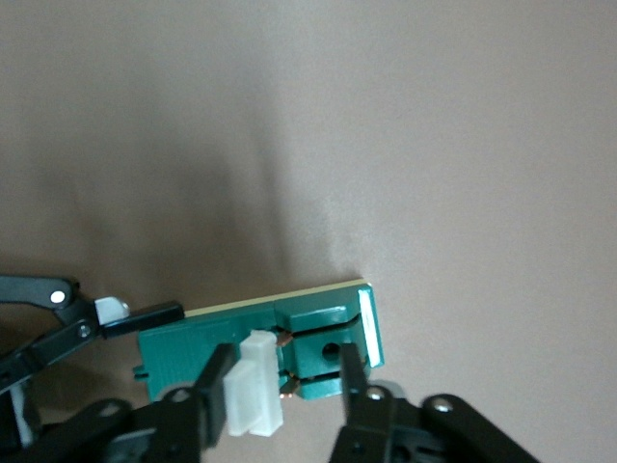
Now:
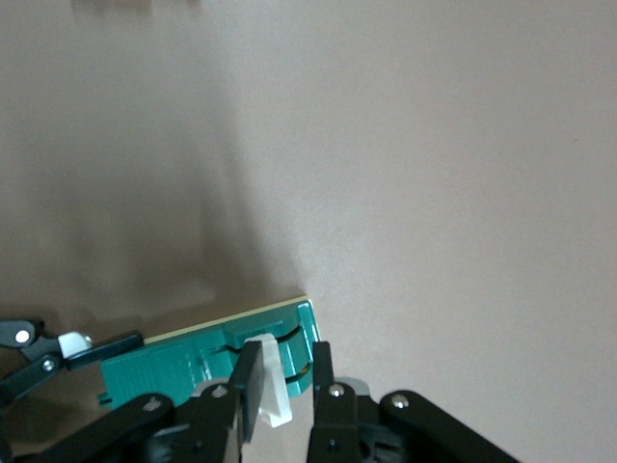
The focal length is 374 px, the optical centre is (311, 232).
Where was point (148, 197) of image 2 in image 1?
[198, 155]
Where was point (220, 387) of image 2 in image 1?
on the gripper
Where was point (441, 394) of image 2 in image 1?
[501, 400]
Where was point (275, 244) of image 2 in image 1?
[332, 219]
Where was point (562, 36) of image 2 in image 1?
out of view
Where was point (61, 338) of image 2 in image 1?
[98, 302]
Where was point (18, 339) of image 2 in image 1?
[53, 299]
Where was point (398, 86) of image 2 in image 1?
[485, 49]
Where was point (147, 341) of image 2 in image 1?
[188, 314]
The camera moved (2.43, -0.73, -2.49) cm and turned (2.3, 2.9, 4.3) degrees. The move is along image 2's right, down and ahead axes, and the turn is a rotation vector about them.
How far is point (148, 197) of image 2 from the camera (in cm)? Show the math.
Match in image 1: (198, 155)
Lens distortion: small
Corrected for the turn = (198, 155) rotated by (-2.3, -2.9, -4.3) degrees = (173, 179)
Shift in x = 173 - 148 = 25 px
Pixels from centre = 173 - 311 = -138 px
Depth = (focal length × move right - pixels from centre × move ahead) / shift = (374 × 2.43 - (-138) × (-2.49)) / 25 = (908.82 - 343.62) / 25 = 565.2 / 25 = 22.6 cm
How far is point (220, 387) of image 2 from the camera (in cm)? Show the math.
Match in image 1: it moves with the camera, so can't triangulate
Estimated depth ≈ 12.3 cm
